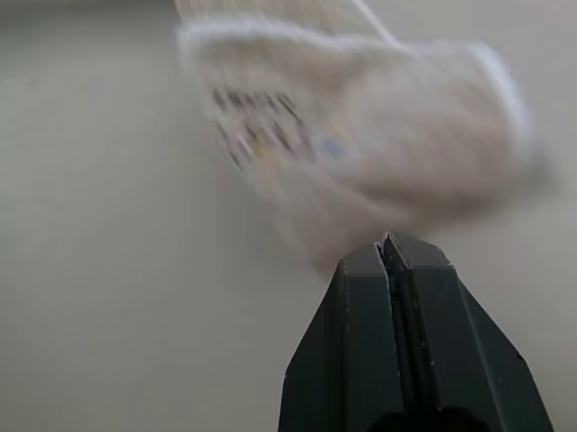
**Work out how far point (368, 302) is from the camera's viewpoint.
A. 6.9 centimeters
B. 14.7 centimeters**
A

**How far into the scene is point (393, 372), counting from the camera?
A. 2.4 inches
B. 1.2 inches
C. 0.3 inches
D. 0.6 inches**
A

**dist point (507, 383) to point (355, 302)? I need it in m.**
0.021 meters

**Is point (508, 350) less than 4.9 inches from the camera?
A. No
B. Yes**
B

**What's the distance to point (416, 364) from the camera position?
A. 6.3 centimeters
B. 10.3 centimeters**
A

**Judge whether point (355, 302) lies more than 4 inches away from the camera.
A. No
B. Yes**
A

